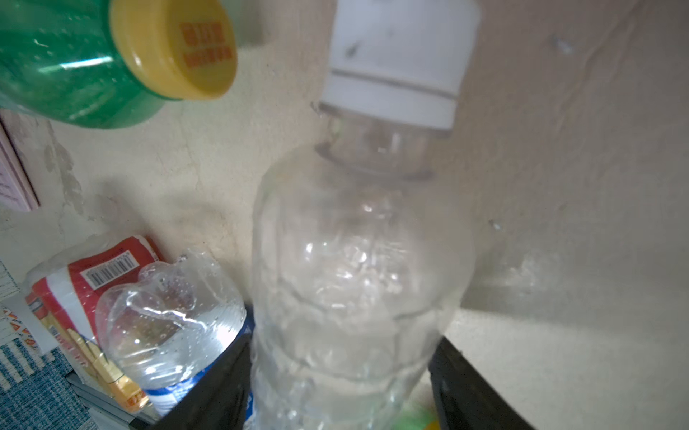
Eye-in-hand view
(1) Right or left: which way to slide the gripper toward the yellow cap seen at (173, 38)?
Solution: Left
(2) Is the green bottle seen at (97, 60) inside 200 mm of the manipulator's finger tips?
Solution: Yep
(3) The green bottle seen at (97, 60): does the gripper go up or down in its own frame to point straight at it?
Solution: Up
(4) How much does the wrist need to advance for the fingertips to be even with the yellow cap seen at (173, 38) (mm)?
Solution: 15 mm
